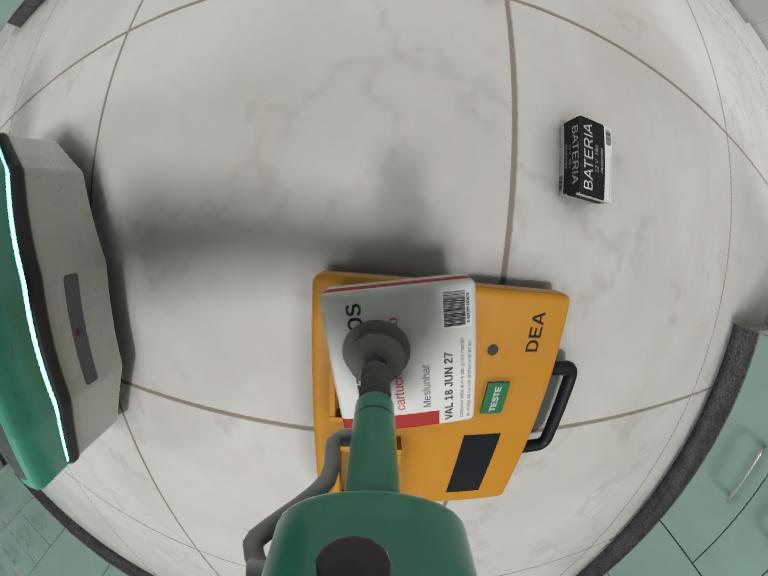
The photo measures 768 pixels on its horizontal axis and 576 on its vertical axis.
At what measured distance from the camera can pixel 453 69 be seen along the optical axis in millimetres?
252

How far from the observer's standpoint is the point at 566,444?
0.361 metres

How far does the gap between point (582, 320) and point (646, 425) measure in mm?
362

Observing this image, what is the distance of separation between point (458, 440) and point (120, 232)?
514 mm

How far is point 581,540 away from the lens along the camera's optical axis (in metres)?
0.465

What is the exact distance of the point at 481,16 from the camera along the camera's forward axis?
232 mm

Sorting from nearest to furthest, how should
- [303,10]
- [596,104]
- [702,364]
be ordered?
[303,10]
[596,104]
[702,364]

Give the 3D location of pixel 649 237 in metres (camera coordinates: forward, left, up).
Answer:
(0.291, -0.382, 0.073)

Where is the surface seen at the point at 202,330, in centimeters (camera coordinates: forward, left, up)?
(31.2, 22.6, -5.3)

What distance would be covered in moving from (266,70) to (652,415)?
0.844 m

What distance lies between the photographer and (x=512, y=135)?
269 mm

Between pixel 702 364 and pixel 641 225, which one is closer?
pixel 641 225

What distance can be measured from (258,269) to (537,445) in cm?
40.9

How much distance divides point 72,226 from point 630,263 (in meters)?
0.731

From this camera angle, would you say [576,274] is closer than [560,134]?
No

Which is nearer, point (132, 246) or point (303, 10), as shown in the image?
point (303, 10)

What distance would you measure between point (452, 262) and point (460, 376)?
0.139m

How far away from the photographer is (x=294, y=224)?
0.944 feet

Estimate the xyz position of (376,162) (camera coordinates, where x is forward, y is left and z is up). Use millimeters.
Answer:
(276, 8, 127)

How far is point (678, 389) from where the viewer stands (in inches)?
13.97

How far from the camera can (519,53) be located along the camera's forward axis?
0.244 meters

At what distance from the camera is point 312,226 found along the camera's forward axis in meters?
0.289

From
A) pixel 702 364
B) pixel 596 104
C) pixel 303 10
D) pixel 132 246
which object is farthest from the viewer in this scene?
pixel 702 364
